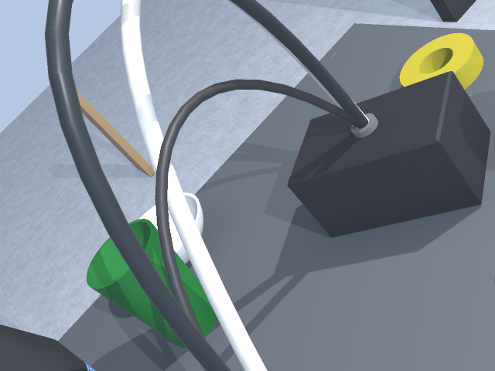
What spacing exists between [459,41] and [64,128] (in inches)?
17.47

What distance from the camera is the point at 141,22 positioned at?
455.5 cm

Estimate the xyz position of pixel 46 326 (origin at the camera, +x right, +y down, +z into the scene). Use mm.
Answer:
(-700, 491, 2585)

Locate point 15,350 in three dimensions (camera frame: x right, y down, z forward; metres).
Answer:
(-0.131, 0.093, 0.420)

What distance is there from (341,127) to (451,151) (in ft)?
0.32

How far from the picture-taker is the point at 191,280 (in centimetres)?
59.0

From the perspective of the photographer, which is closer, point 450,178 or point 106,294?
point 450,178

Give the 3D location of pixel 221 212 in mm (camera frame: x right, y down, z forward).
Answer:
(-25, 26, 722)

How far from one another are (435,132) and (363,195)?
77 mm

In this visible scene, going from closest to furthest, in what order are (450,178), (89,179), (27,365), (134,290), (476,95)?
(89,179), (27,365), (450,178), (134,290), (476,95)

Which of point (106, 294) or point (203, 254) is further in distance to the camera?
point (106, 294)

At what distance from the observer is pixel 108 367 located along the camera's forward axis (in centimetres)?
65.7

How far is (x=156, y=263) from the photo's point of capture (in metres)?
0.56

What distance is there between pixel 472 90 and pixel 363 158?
152 millimetres

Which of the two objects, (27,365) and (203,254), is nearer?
(203,254)

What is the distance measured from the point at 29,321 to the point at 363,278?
2.37 meters

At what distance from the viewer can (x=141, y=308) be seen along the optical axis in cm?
56.8

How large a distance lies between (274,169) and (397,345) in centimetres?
27.9

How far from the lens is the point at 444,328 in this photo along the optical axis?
458 millimetres

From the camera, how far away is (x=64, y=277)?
2760mm

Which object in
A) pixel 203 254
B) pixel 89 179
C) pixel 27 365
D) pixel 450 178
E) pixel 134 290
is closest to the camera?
pixel 89 179

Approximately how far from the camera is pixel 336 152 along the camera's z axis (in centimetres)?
54.1

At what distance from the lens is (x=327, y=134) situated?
0.56 metres
